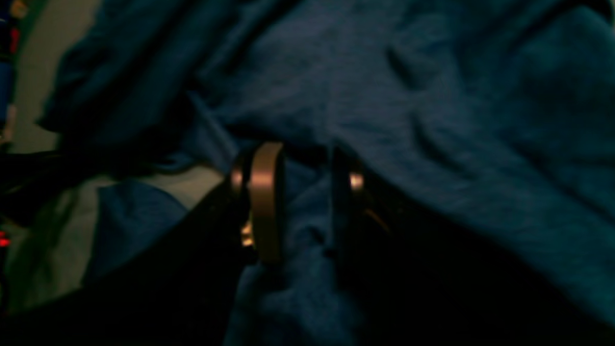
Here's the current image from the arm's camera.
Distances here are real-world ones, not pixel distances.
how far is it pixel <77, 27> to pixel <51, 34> approximately 100 millimeters
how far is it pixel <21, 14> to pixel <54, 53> approximately 234 millimeters
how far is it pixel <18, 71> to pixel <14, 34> approximately 95 millimeters
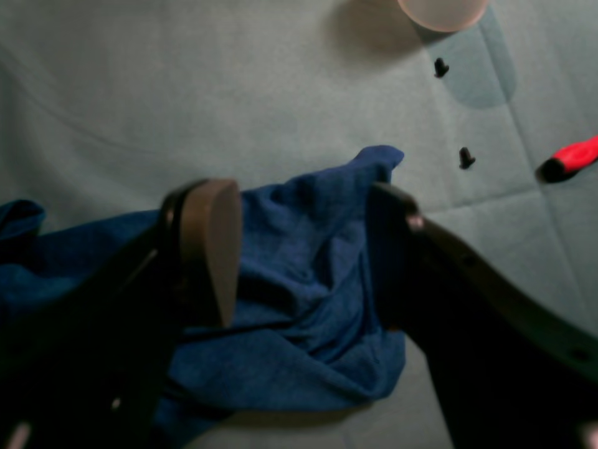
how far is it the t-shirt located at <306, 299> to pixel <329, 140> approximately 120 millimeters
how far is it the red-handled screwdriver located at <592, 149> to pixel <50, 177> approximately 399 millimeters
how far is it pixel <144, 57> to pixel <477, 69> approximately 267 millimeters
